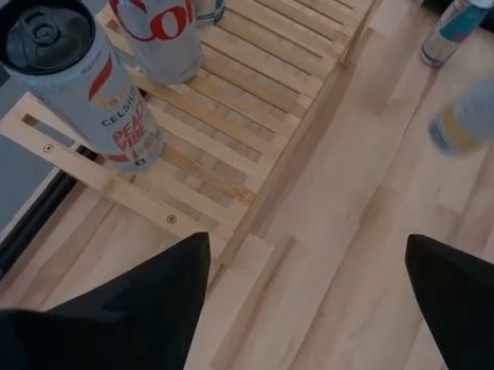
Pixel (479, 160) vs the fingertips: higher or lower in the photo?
Higher
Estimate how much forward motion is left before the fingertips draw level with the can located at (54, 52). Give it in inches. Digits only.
4.0
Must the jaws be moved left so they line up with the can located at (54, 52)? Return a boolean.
True
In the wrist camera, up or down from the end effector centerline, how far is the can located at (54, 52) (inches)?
up: 2.5
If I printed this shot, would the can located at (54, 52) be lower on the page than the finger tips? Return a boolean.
False
